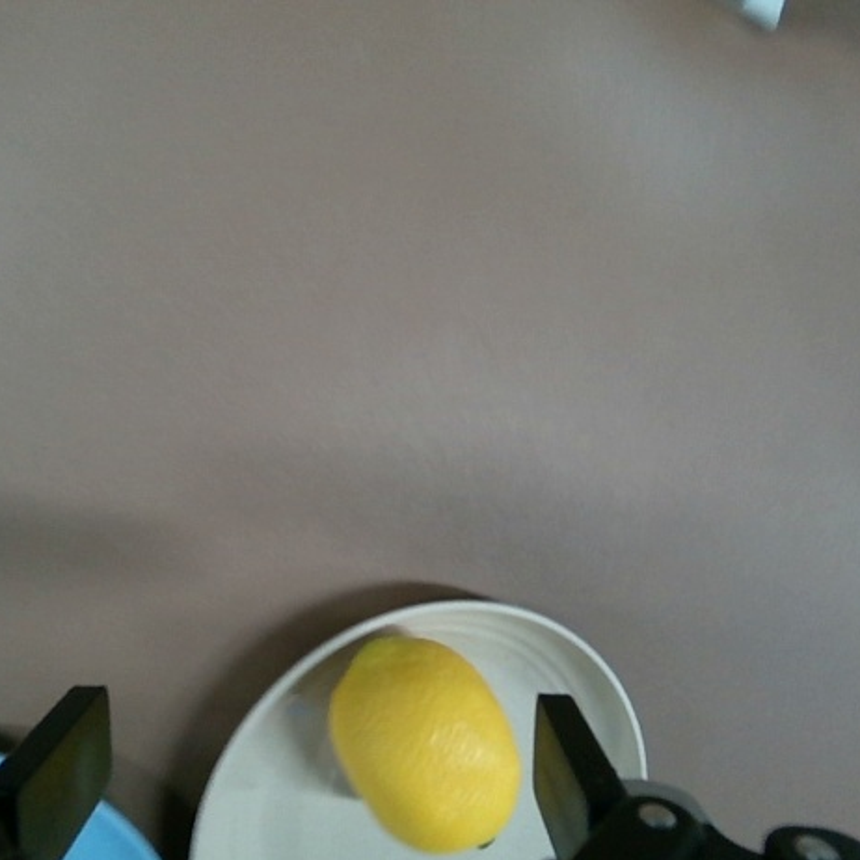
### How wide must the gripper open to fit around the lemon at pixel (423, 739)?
About 5.6 centimeters across.

